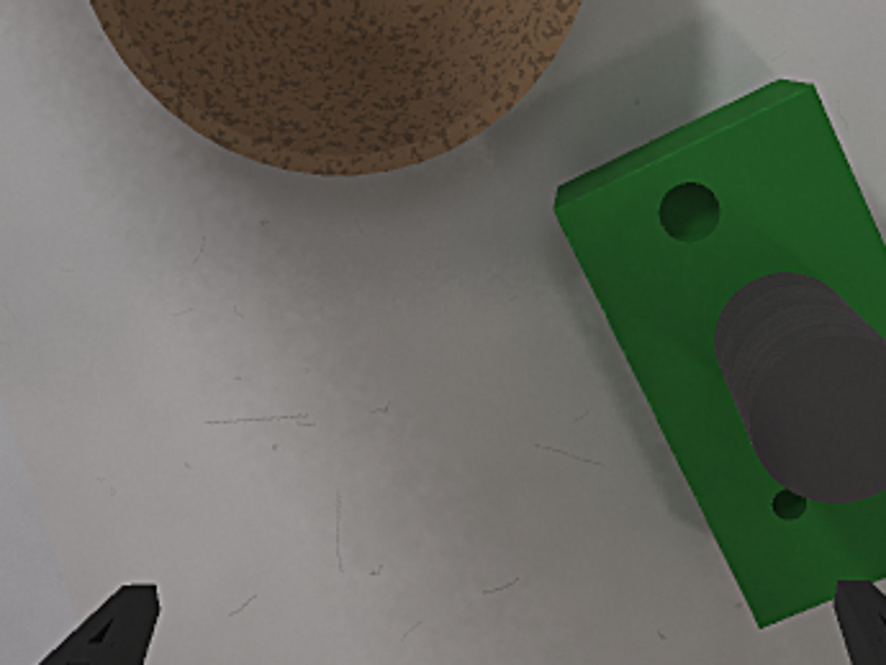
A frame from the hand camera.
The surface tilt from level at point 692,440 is 0 deg.
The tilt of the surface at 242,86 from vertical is 38 deg.
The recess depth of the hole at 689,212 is 7 mm.
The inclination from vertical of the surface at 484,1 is 40 deg.
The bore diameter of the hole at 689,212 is 12 mm.
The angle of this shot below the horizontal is 73 deg.
